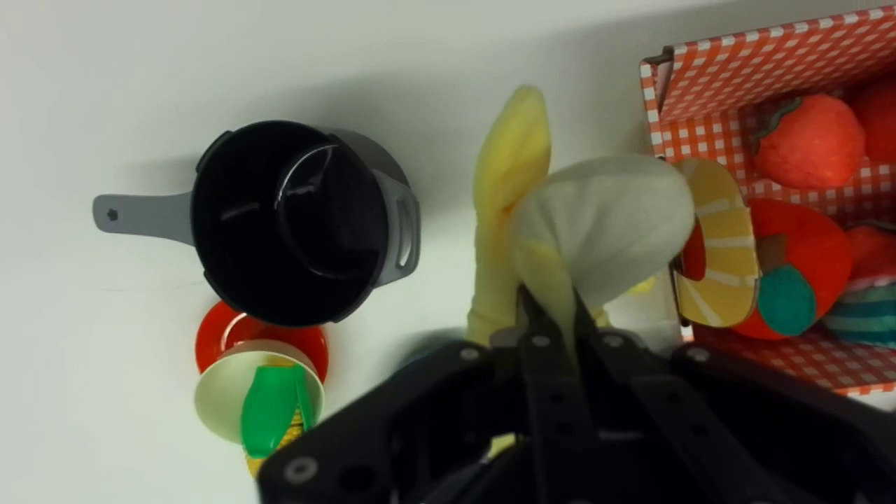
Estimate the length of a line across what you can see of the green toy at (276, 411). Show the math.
Real span ≈ 4.5 cm
Endpoints: (241, 413), (313, 410)
Span in pixels = √((313 − 241)² + (413 − 410)²) = 72 px
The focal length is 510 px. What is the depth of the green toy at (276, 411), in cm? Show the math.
Depth = focal length × real span ÷ span in pixels = 510 × 4.5 ÷ 72 = 31.9 cm
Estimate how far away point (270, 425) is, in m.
0.32
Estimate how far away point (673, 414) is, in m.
0.09
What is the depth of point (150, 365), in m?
0.39
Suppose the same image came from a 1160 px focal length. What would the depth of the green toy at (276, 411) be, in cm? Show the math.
Depth = focal length × real span ÷ span in pixels = 1160 × 4.5 ÷ 72 = 72.5 cm
